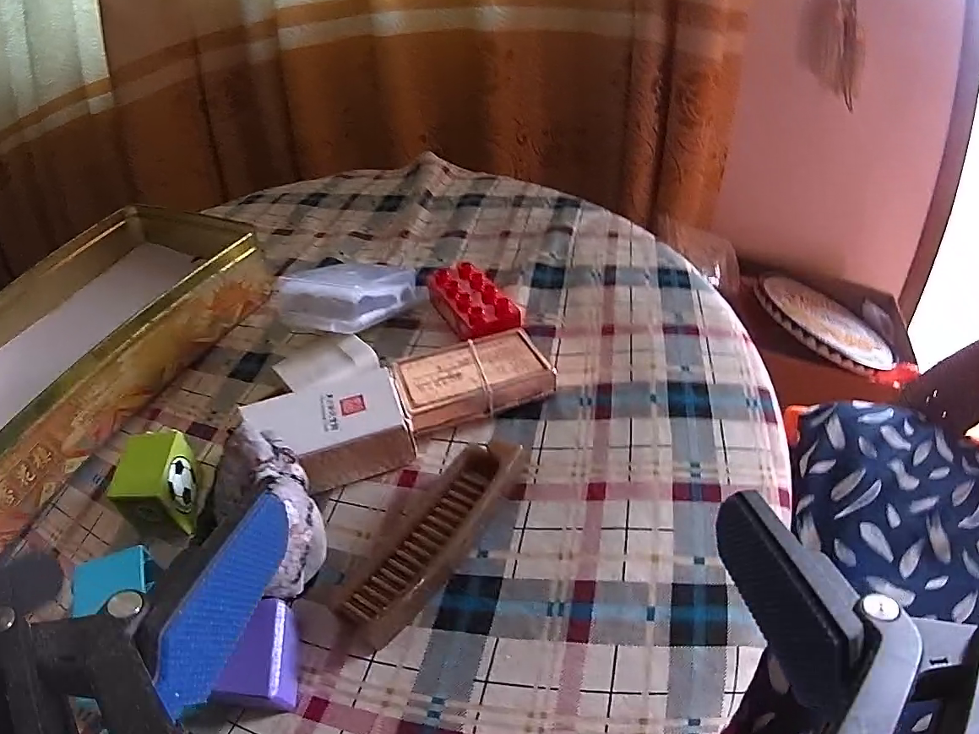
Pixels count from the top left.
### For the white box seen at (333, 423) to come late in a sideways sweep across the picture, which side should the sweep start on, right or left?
Right

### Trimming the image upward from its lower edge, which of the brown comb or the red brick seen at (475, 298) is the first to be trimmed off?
The brown comb

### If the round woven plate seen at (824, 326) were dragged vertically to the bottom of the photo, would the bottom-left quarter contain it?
No

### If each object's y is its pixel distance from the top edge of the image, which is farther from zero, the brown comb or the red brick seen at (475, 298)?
The brown comb

